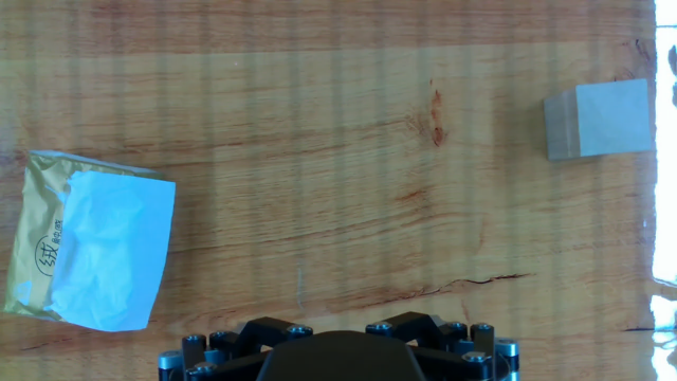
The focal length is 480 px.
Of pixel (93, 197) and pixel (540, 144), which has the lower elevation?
Pixel (540, 144)

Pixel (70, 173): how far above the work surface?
Roughly 6.2 centimetres

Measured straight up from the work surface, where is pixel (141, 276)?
Roughly 4.6 centimetres

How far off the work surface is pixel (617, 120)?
Roughly 6.1 centimetres

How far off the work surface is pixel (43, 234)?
Roughly 6.3 centimetres

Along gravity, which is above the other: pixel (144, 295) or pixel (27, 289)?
Pixel (27, 289)

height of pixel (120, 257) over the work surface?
Roughly 5.8 centimetres

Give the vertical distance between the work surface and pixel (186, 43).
Roughly 0.0 centimetres

